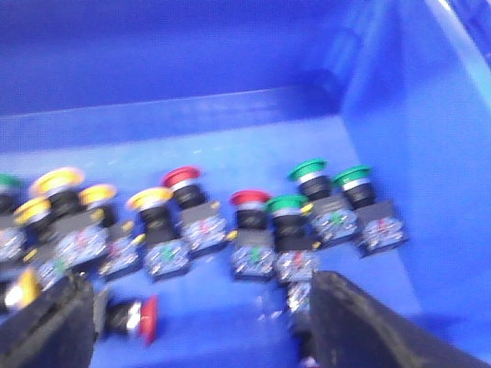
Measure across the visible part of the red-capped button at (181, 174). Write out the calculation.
Actual size: about 3.5 cm
Edge pixels: (161, 182), (198, 169)
Size in pixels = sqrt((198 - 161)^2 + (182 - 169)^2) = 39 px
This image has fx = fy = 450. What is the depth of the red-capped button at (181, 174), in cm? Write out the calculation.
Depth = focal length * actual size / size in pixels = 450 * 3.5 / 39 = 40.4 cm
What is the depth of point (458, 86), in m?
0.313
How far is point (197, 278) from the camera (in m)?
0.388
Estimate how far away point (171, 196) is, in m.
0.398
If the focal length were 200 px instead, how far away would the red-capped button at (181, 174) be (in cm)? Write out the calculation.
Depth = focal length * actual size / size in pixels = 200 * 3.5 / 39 = 17.9 cm
